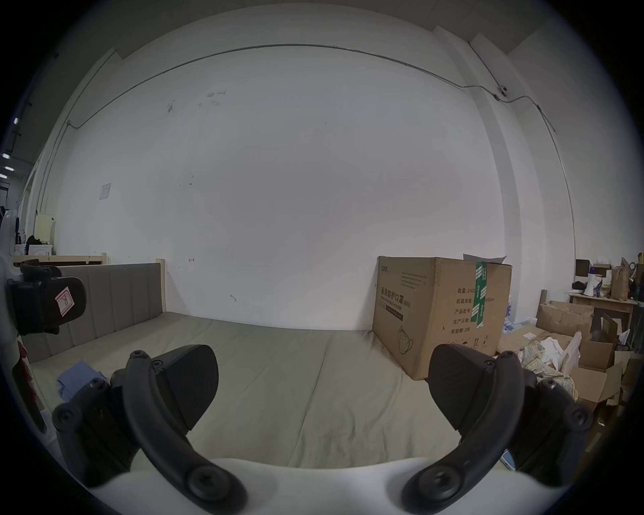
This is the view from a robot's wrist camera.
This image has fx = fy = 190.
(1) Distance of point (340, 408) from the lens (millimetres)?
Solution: 467 mm
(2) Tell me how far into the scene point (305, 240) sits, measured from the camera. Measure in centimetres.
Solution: 117.7 cm
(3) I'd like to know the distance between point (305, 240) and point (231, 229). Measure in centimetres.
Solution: 48.8 cm
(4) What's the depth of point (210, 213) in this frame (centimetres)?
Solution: 112.3 cm
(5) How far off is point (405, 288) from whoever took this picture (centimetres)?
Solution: 82.3 cm
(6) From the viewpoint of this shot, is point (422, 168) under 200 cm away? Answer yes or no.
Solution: Yes
